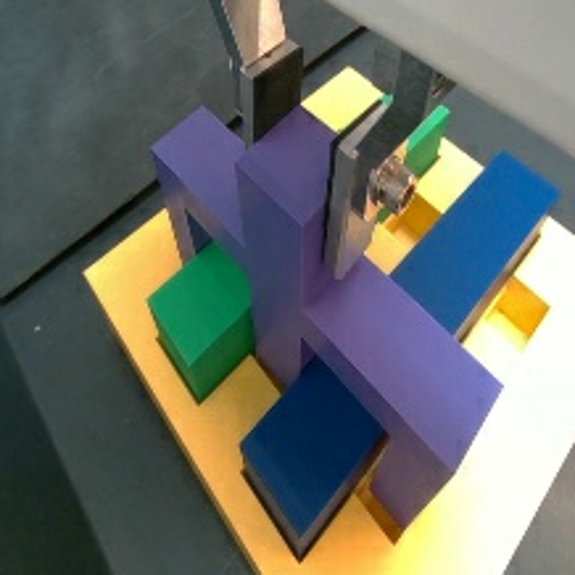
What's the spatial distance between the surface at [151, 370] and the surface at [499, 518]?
172 millimeters
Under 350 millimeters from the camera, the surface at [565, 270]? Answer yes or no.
yes
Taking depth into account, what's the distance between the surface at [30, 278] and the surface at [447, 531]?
307 millimeters
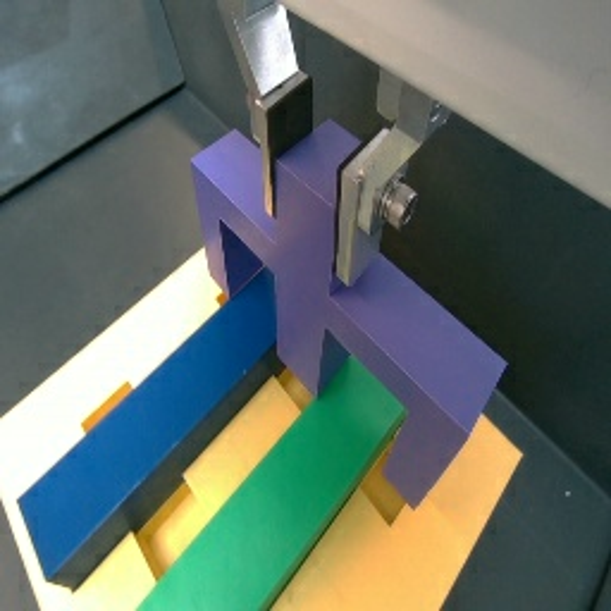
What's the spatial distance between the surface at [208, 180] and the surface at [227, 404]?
94 millimeters
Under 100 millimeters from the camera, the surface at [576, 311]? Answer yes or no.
no
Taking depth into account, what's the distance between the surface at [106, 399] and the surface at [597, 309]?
310 millimeters
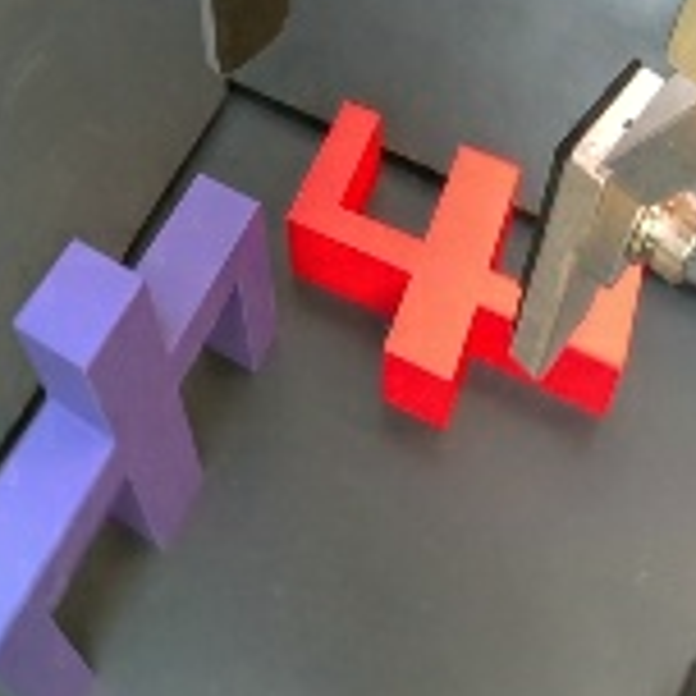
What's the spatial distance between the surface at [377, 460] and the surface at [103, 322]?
135 millimeters
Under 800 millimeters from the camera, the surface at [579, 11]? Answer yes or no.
yes
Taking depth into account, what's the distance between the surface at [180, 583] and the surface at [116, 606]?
26 millimeters
